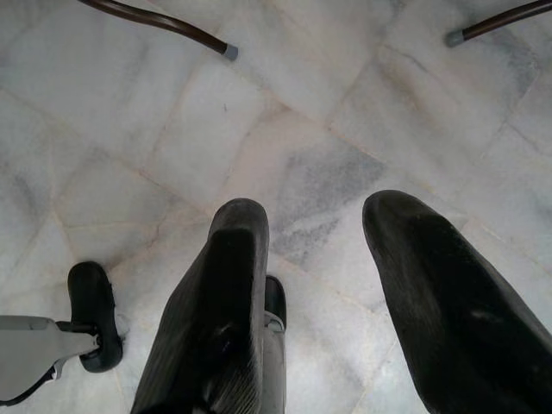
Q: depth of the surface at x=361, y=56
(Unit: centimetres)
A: 65.8 cm
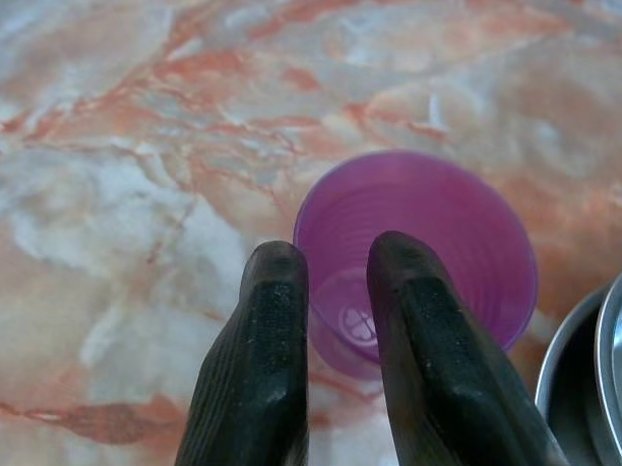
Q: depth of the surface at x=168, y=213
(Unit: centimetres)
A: 22.2 cm
